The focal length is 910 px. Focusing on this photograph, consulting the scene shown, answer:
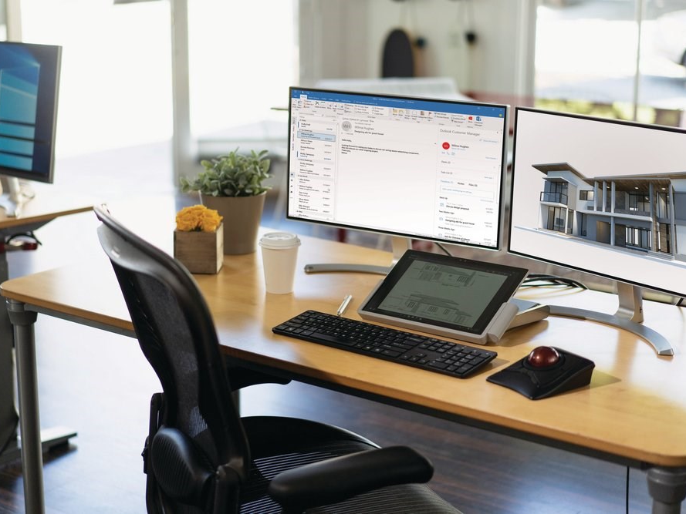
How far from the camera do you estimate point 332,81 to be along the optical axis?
6.59m

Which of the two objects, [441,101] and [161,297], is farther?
[441,101]

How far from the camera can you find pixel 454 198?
2083mm

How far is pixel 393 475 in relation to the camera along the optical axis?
1356 millimetres

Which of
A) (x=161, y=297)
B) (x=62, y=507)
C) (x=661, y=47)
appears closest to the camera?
(x=161, y=297)

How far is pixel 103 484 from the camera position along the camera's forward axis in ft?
8.93

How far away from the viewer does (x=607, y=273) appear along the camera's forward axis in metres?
1.89

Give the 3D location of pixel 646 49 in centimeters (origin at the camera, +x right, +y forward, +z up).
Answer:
(206, 618, 141)

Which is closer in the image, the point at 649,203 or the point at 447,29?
the point at 649,203

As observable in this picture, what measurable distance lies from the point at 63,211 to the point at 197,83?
12.3 feet

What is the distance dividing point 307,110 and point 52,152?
0.87 meters

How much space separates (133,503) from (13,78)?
51.0 inches

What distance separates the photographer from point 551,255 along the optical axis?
6.49 ft

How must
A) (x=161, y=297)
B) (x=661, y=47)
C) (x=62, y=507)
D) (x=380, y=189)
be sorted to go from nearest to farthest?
(x=161, y=297)
(x=380, y=189)
(x=62, y=507)
(x=661, y=47)

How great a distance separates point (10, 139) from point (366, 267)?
1.22 m

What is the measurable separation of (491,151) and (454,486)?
1.14 metres

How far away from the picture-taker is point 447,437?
3.01 m

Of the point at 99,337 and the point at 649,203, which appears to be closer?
the point at 649,203

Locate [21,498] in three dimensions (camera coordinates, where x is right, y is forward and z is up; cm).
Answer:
(-93, 265, -70)

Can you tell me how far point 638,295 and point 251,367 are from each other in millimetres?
823

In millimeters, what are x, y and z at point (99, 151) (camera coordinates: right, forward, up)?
(-2031, 7639, 881)

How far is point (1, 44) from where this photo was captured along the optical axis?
9.06ft

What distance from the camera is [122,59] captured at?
6838 mm
